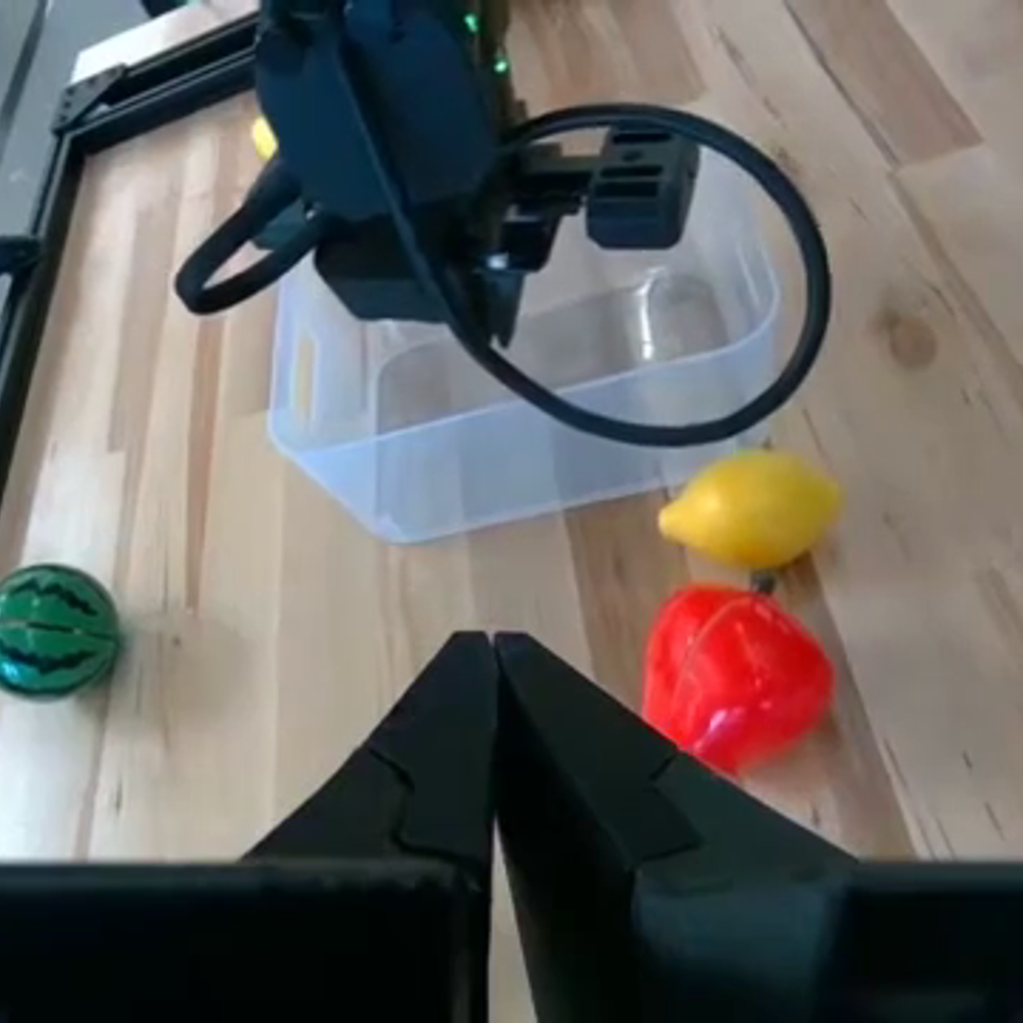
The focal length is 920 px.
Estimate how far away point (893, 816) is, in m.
0.289
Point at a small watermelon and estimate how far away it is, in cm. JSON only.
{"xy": [46, 626], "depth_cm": 40.0}
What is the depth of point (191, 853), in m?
0.370
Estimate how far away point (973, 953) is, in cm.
3.6
